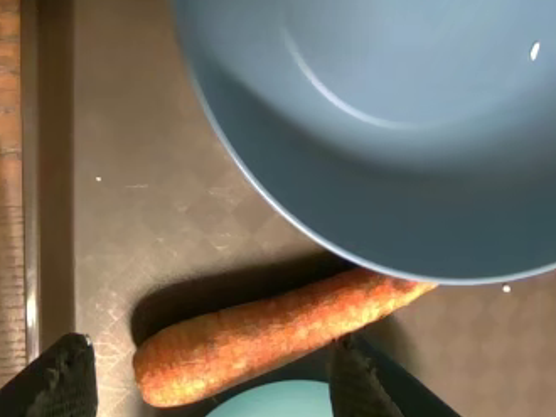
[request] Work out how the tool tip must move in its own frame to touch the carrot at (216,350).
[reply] Right 0.4 cm, down 6.3 cm and forward 6.7 cm.
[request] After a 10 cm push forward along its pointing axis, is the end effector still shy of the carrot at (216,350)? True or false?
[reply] False.
